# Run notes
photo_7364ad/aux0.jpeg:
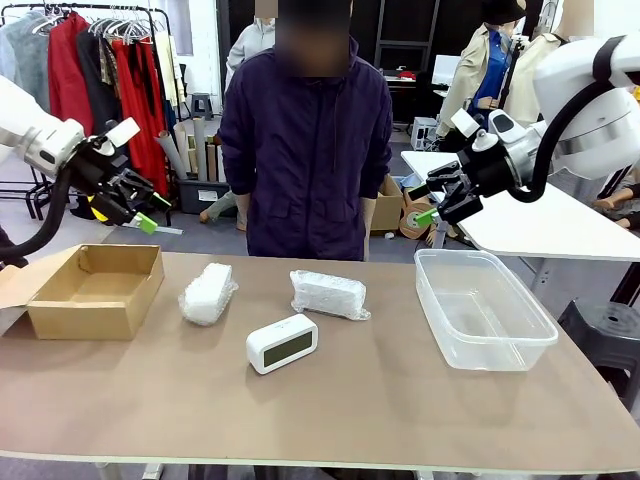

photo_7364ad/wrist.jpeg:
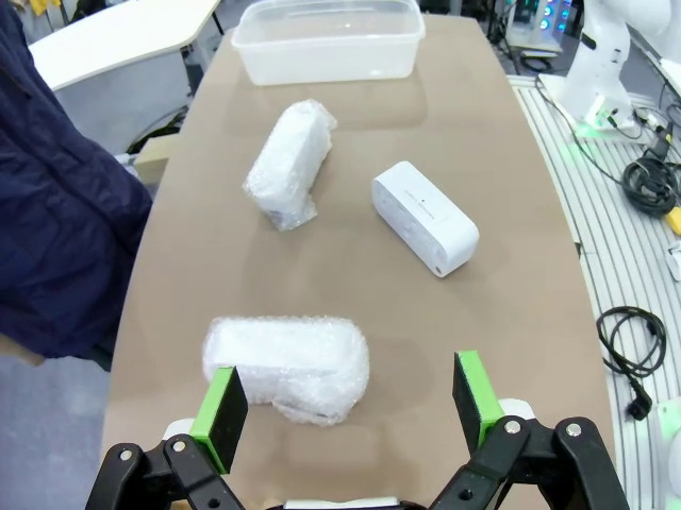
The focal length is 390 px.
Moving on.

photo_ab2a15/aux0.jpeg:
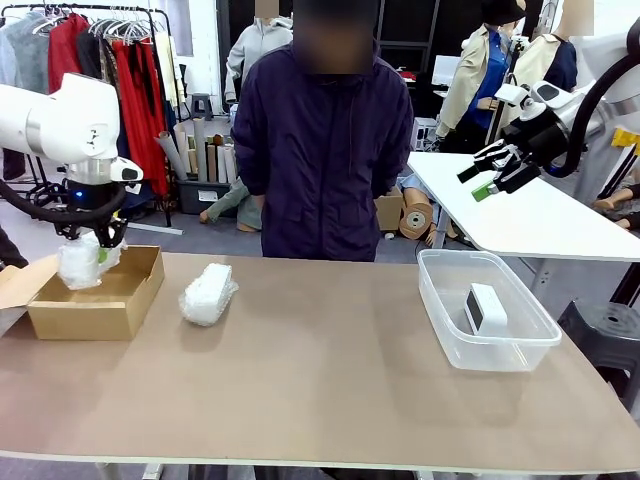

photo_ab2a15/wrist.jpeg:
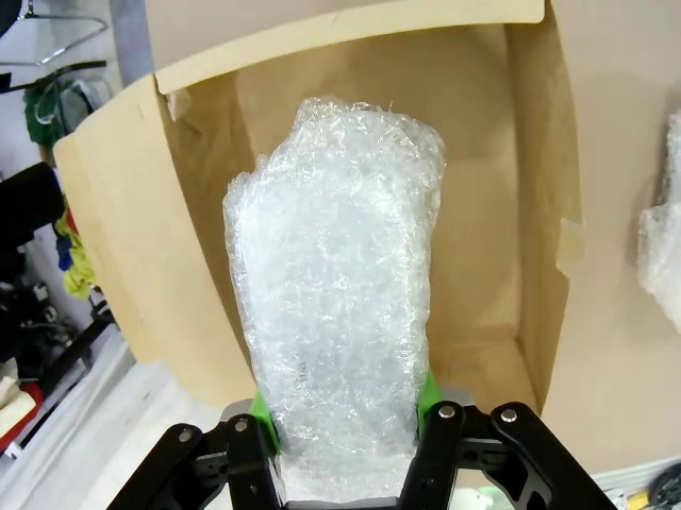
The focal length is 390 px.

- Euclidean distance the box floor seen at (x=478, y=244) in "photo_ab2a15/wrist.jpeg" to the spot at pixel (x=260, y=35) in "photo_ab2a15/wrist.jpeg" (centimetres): 19.3
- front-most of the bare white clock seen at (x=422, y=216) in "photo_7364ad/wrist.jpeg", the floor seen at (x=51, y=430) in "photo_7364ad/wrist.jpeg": bare white clock
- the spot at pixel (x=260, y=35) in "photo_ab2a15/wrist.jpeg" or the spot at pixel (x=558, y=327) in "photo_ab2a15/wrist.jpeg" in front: spot at pixel (x=260, y=35) in "photo_ab2a15/wrist.jpeg"
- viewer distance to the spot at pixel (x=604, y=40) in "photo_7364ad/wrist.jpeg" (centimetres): 57.1
